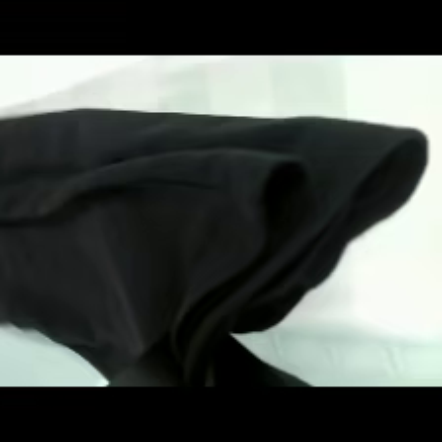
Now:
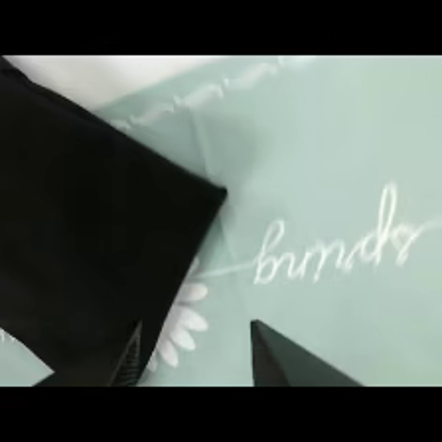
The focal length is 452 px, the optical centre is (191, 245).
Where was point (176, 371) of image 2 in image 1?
out of view
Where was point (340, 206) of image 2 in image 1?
out of view
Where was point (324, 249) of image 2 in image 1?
out of view
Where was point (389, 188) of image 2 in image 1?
out of view
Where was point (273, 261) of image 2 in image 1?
out of view
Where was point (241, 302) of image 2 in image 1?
out of view
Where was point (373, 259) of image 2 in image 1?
out of view
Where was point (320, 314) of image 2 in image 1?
out of view
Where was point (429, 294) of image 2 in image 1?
out of view
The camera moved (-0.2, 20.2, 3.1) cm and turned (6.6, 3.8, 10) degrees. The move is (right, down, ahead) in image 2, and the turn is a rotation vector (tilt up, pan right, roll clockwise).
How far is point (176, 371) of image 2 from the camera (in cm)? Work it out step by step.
Same point in image 1: out of view, so can't triangulate
Estimated depth ~ 34.6 cm
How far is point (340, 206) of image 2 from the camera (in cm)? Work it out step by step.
Same point in image 1: out of view, so can't triangulate
Estimated depth ~ 26.8 cm
